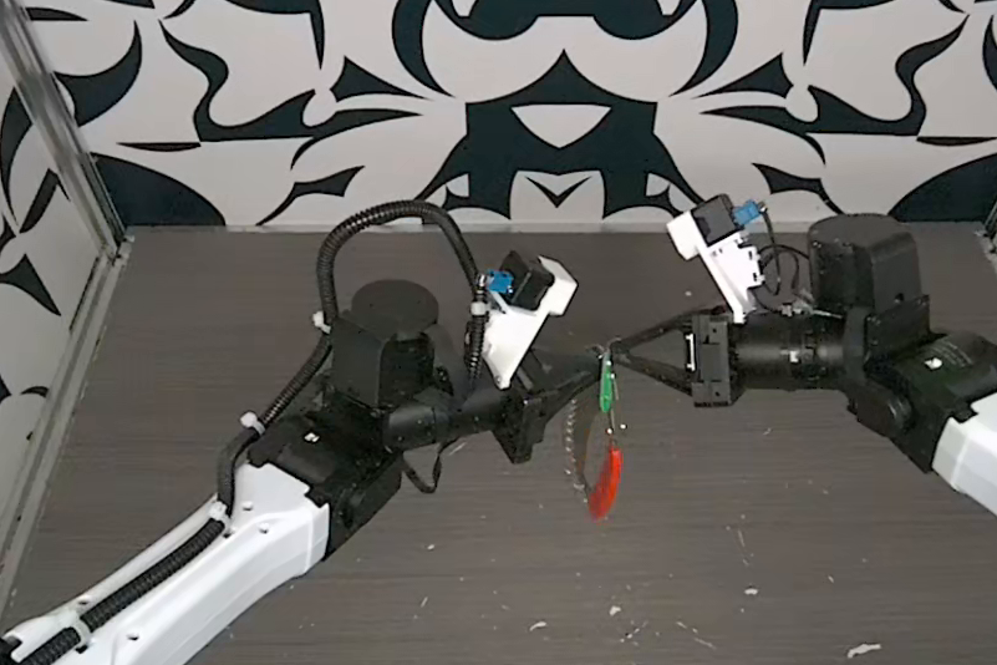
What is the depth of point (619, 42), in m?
1.085
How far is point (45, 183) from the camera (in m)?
1.143
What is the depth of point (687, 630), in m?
0.902
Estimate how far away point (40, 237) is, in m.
1.095
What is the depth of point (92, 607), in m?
0.471
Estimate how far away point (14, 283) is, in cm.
107.6
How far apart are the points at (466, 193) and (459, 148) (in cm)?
7.2
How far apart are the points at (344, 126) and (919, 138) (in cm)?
72.3
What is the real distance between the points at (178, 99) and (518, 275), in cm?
68.4
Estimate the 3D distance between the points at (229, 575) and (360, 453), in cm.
11.9
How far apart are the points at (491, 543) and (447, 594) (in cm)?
7.0
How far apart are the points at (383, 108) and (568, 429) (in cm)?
47.8
